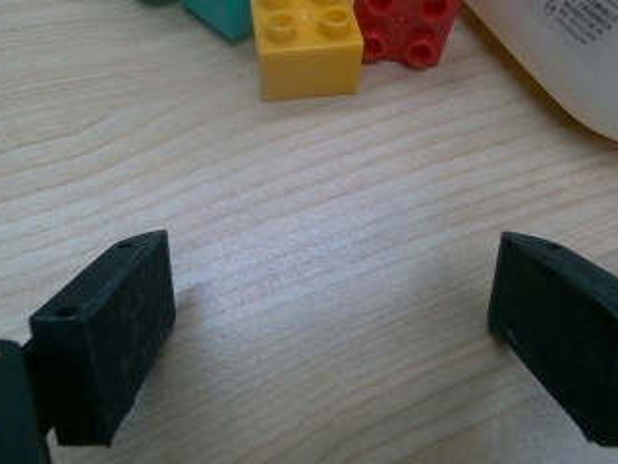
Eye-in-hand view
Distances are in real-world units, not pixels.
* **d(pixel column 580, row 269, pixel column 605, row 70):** 6.8cm
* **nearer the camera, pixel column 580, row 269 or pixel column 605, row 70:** pixel column 580, row 269
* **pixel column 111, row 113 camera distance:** 13.2cm
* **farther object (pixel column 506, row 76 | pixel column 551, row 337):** pixel column 506, row 76
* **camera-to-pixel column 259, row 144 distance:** 12.8cm
